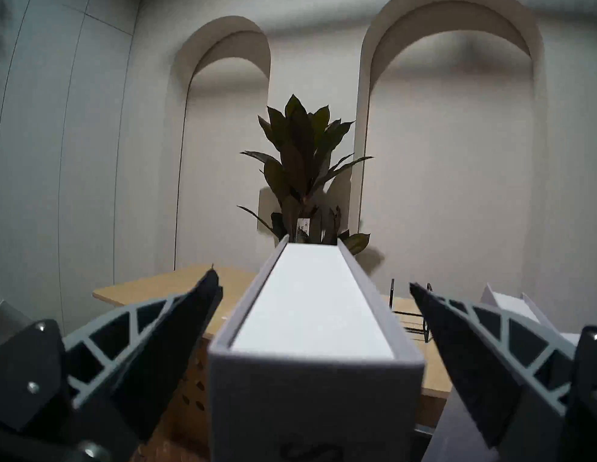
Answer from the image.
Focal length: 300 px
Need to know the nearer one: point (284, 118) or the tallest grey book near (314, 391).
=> tallest grey book near (314, 391)
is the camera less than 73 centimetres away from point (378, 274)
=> no
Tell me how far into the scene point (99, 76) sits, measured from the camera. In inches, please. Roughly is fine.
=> 69
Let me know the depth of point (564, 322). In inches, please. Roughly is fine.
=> 38
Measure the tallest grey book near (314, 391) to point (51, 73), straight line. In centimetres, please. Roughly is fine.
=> 224
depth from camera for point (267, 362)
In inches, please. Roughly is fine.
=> 3
